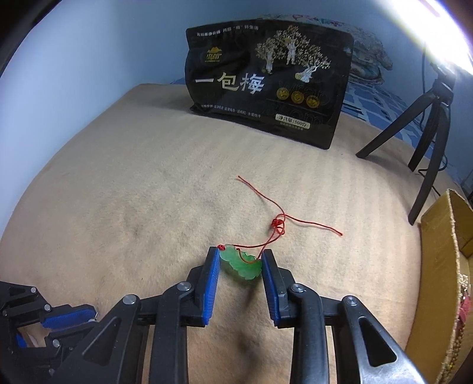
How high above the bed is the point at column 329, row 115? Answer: Roughly 0.045 m.
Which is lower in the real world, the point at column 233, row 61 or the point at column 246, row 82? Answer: The point at column 246, row 82.
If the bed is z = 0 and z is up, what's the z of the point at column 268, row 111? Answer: Roughly 0.026 m.
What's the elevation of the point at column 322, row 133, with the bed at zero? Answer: Roughly 0.019 m.
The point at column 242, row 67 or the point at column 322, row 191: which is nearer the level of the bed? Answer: The point at column 322, row 191.
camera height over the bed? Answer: Roughly 0.130 m.
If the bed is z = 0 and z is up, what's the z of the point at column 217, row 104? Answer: Roughly 0.019 m.
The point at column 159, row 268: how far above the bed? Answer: Roughly 0.000 m.
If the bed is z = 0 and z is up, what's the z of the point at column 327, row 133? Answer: Roughly 0.021 m.
